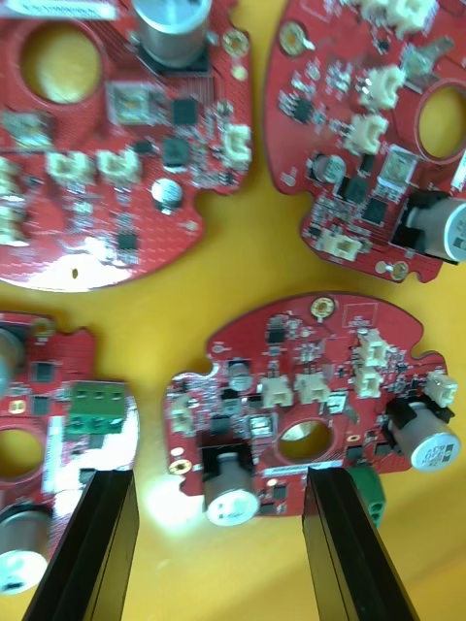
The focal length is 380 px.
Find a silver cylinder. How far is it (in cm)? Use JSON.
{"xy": [170, 33], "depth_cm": 7.6}
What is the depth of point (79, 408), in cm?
10.4
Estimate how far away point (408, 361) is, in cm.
11.9
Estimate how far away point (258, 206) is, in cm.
11.0
